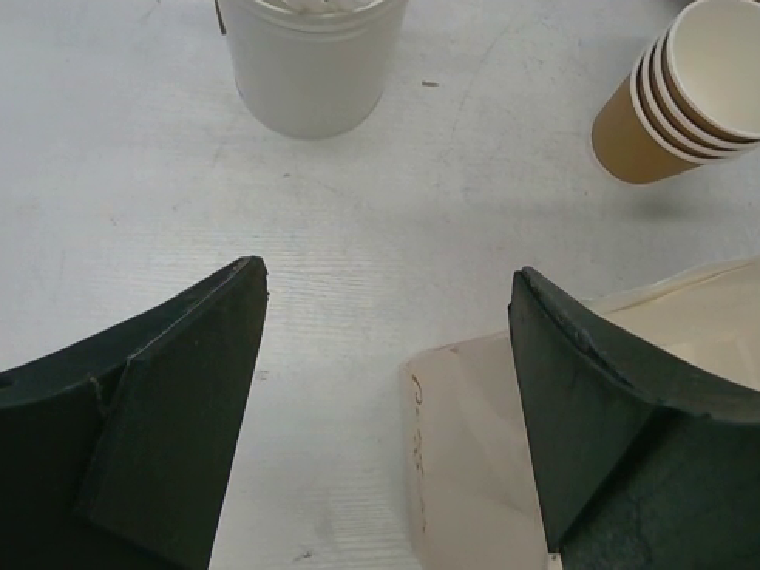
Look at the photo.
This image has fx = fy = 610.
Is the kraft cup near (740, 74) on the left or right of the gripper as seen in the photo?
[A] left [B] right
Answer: B
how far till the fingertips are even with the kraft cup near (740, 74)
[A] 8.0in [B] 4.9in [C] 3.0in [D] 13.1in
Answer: A
